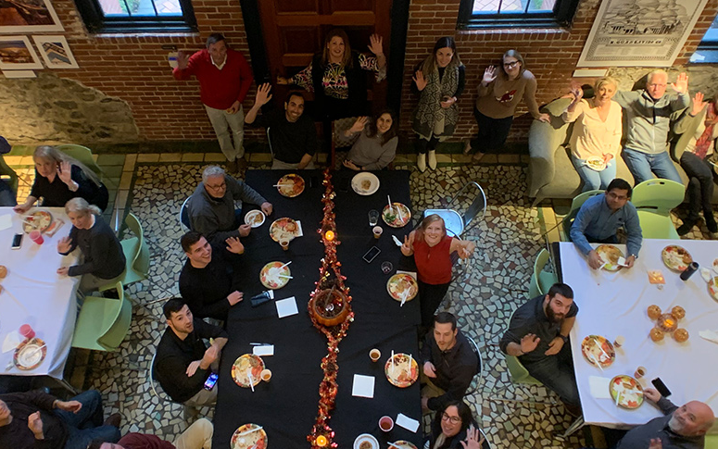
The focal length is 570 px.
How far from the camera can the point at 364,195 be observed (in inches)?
243

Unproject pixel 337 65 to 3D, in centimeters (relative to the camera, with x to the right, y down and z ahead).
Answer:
(-25, -179, 658)

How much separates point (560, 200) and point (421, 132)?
6.94 ft

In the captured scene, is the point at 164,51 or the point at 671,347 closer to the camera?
the point at 671,347

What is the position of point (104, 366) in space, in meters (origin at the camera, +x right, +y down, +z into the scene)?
(-2.84, 1.59, 6.19)

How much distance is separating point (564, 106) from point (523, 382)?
3.69 m

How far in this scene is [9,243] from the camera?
5.76 m

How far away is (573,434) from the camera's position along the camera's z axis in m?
5.82

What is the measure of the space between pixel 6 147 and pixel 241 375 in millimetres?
4051

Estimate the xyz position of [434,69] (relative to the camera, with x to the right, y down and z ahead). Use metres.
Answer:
(0.86, -1.78, 6.79)

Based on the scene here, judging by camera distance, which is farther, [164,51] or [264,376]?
[164,51]

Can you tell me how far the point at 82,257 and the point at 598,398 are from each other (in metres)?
5.00

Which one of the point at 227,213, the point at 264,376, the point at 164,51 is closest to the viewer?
the point at 264,376

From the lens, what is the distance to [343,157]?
712 cm

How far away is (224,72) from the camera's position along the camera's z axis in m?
6.78

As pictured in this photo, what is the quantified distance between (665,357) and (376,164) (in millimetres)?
3571

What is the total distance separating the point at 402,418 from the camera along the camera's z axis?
472 centimetres

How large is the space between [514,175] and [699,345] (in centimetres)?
342

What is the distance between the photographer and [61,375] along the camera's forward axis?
5.28 meters

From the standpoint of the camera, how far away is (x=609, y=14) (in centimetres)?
676

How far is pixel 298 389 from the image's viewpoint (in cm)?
487

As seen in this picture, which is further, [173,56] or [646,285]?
[173,56]

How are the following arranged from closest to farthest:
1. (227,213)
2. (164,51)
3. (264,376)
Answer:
(264,376) < (227,213) < (164,51)
